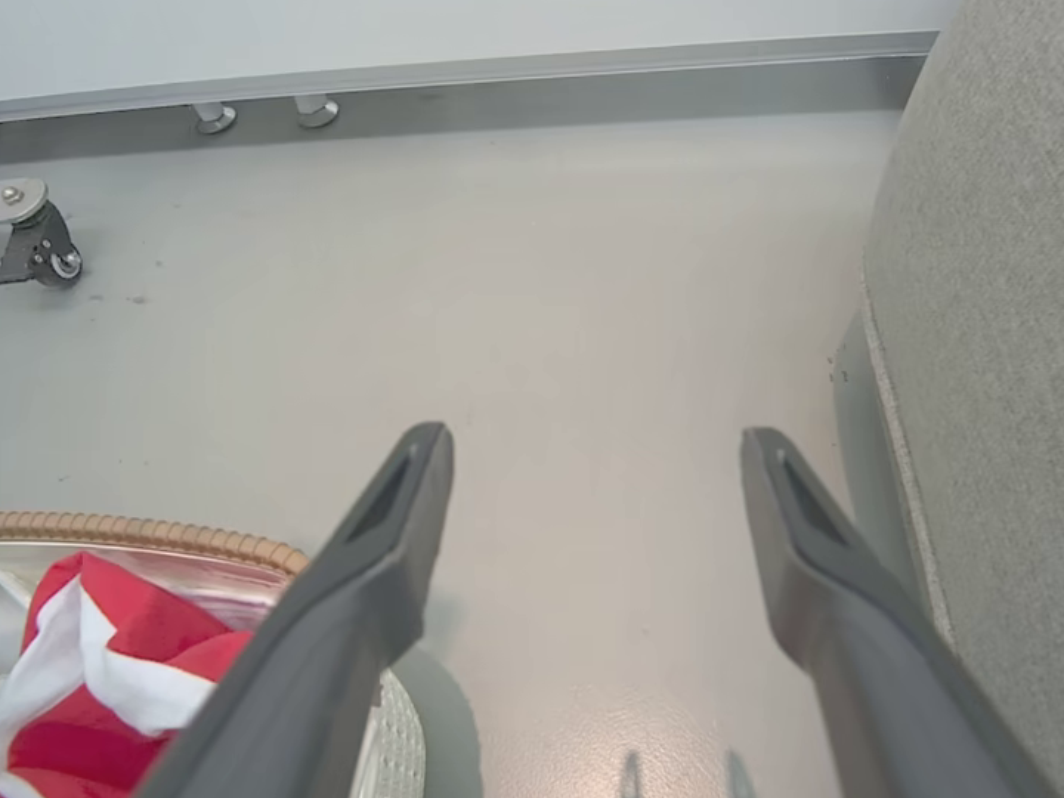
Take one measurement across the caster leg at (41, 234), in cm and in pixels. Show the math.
Real size ≈ 6.0 cm
Edge pixels: (38, 281), (43, 204)
Apparent size = √((43 - 38)² + (281 - 204)²) = 77 px
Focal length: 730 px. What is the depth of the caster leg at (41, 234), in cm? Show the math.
Depth = focal length · real size / apparent size = 730 · 6.0 / 77 = 56.9 cm
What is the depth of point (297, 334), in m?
0.54
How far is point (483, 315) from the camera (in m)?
0.53
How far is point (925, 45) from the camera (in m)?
0.54
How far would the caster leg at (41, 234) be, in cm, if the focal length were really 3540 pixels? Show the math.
Depth = focal length · real size / apparent size = 3540 · 6.0 / 77 = 275.8 cm
